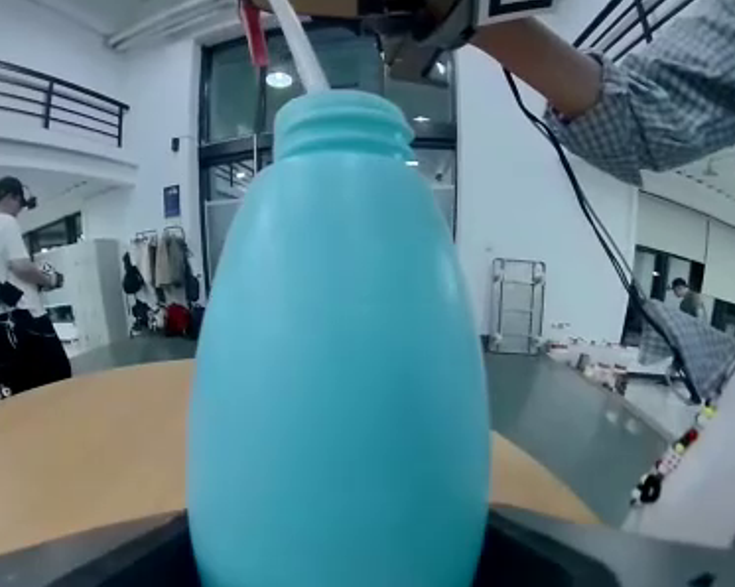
Depth to point (278, 213), please. Answer in m.

0.070 meters

please estimate depth for point (399, 450)
Answer in m.

0.058 meters

I want to know how far point (353, 304) is from the camera. Answer in m.

0.063 meters

